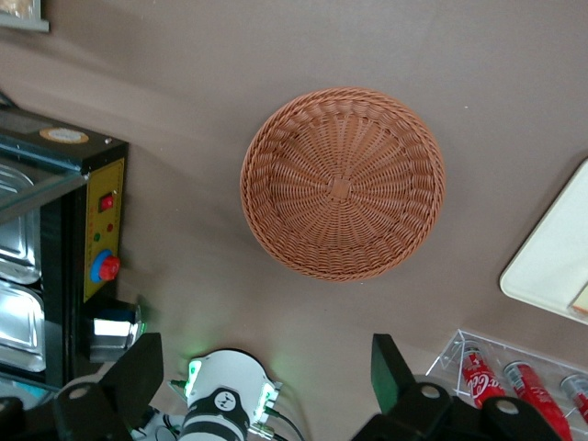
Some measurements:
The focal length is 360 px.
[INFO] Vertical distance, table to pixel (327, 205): 1.7 cm
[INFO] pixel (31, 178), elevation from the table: 13.3 cm
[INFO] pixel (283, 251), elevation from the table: 5.2 cm
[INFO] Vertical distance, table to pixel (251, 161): 5.8 cm
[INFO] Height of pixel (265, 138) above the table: 5.5 cm
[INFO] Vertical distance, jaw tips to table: 42.1 cm
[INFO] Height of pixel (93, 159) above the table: 9.8 cm
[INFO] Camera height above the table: 54.5 cm
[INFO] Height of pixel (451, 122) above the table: 0.0 cm
